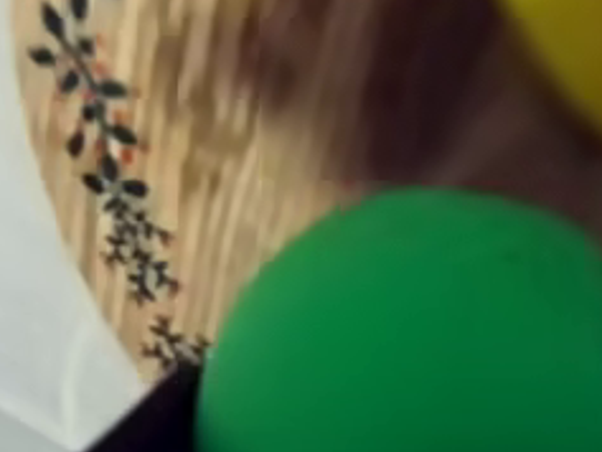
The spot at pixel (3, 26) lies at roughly 10.0 in from the camera.
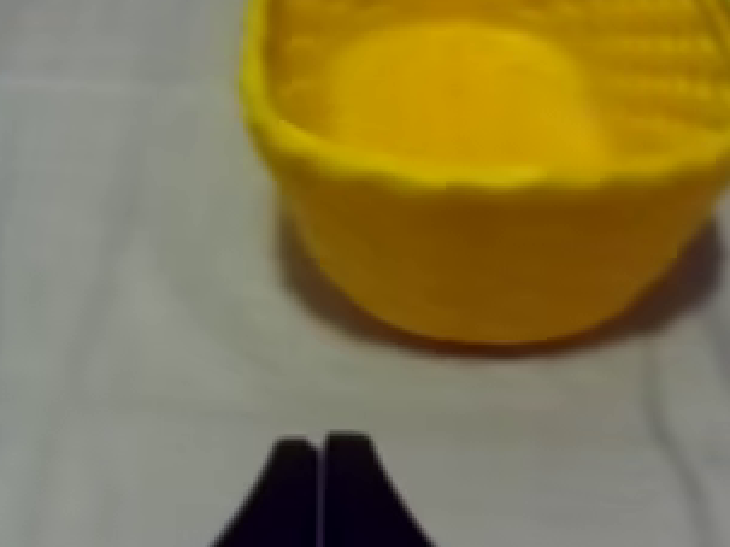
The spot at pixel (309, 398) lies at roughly 13.6 in from the camera.
